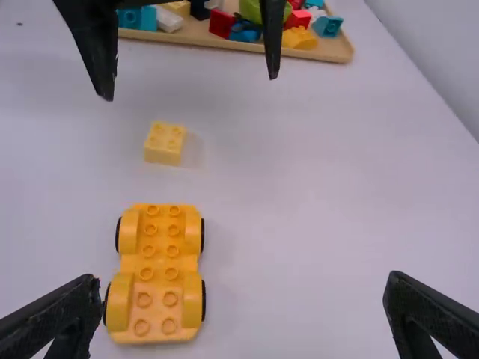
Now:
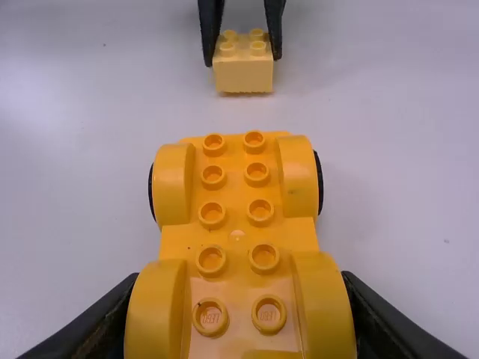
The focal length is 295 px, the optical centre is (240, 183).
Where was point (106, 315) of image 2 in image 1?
on the gripper
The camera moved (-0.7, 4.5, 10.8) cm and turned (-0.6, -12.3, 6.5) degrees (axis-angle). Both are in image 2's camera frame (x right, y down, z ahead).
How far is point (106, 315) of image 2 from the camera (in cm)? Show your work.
Match in image 1: it moves with the camera, so can't triangulate
Estimated depth: about 6.7 cm
